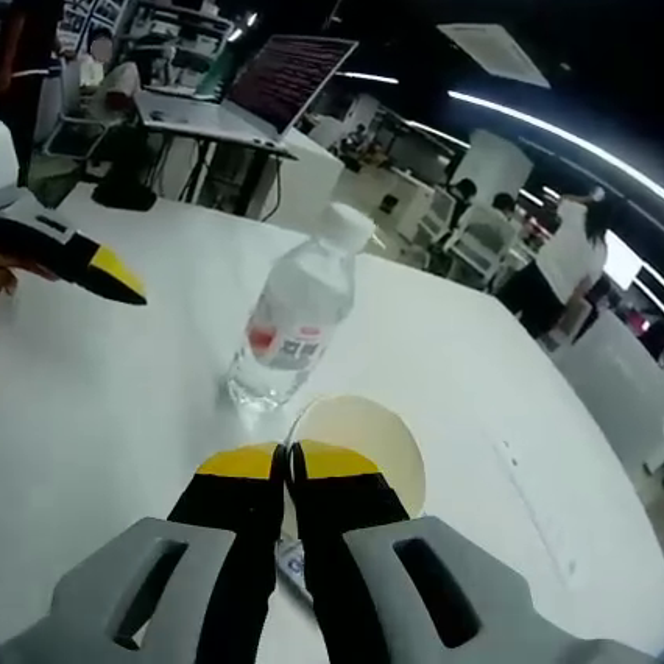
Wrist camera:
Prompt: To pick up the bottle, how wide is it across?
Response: Roughly 5.5 centimeters.

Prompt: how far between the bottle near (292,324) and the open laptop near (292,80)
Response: 54.6 centimeters or so.

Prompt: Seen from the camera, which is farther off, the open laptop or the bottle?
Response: The open laptop lies farther out.

